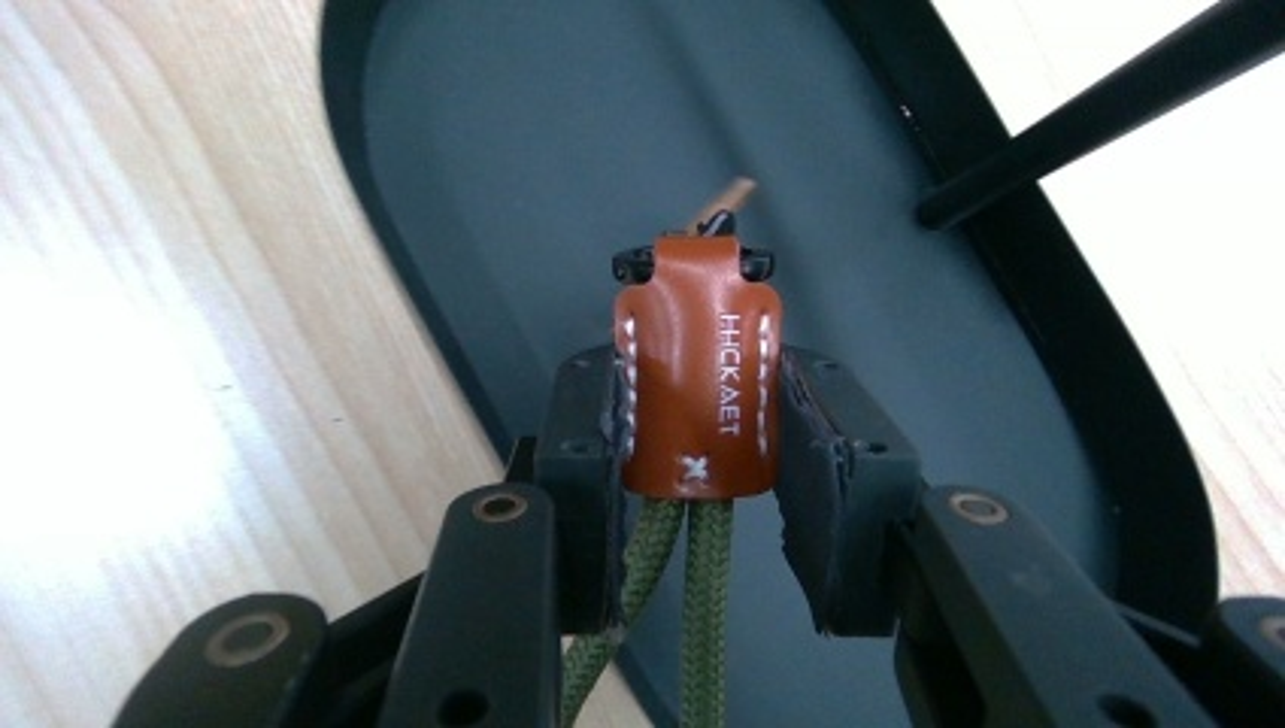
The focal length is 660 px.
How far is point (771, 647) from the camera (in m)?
0.184
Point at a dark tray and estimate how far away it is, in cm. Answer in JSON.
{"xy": [547, 125], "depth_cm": 19.2}
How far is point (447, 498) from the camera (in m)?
0.181
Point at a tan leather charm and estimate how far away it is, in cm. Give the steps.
Location: (698, 316)
Edge pixels: (698, 238), (698, 498)
Size in the image = 498 - 238 = 260 px
True size: about 3.6 cm
Depth = focal length * true size / size in the image = 660 * 3.6 / 260 = 9.1 cm
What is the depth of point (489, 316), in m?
0.186
